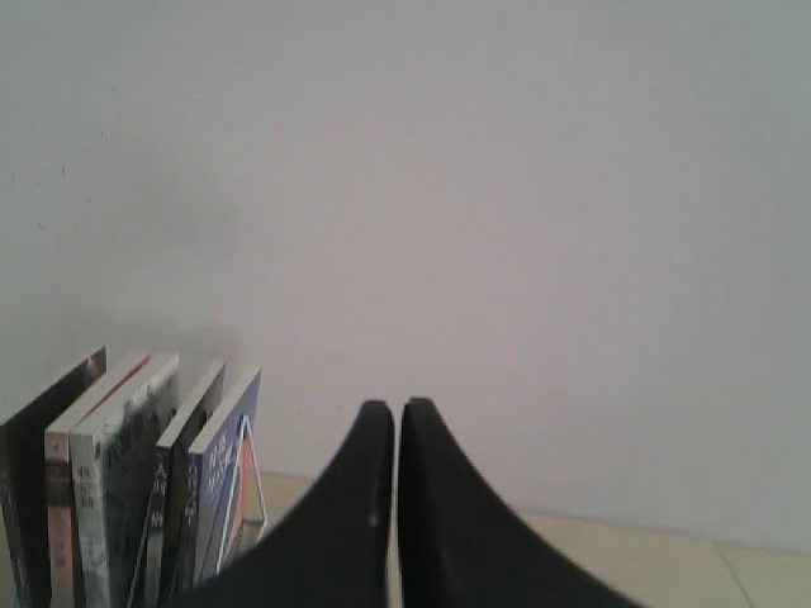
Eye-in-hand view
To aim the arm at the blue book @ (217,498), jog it 0.140 m left and 0.260 m down.
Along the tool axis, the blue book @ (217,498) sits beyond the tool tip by 0.299 m.
